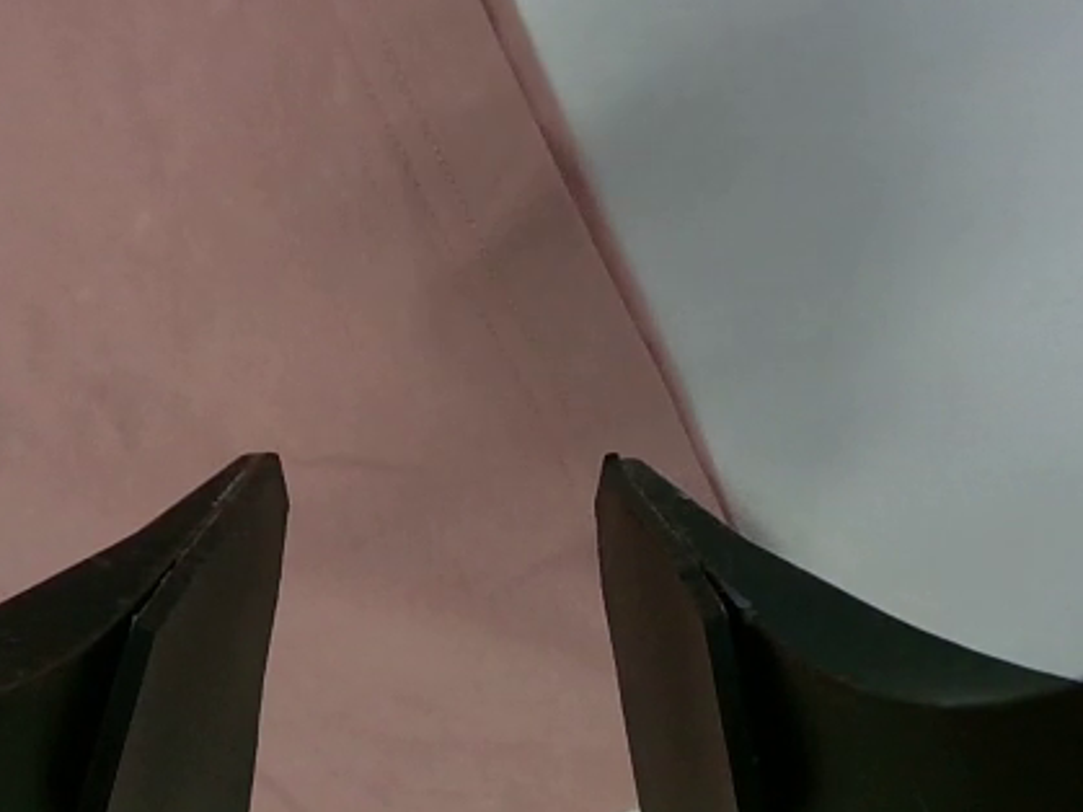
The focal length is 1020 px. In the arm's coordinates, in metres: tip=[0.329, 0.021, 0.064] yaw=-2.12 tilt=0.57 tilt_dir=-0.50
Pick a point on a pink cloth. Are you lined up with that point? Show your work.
Pink cloth: pixel (86, 153)
Where the gripper would land: (450, 350)
Offset right in the image ≈ -0.072 m
Offset up in the image ≈ 0.041 m
Image right, in the arm's axes = (cos(yaw), sin(yaw)) = (cos(-2.12), sin(-2.12)) = (-0.522, -0.853)
Image up, in the arm's axes = (-sin(yaw), cos(yaw)) = (0.853, -0.522)
Move = offset right · image right + offset up · image up = -0.072 · (-0.522, -0.853) + 0.041 · (0.853, -0.522) = (0.073, 0.040) m
Target = tip + move = (0.329, 0.021) + (0.073, 0.040) = (0.402, 0.061) m
Distance to move = √(0.073² + 0.040²) = 0.083 m
Lined up (within 0.02 m)? 0.083 ≥ 0.02, so no
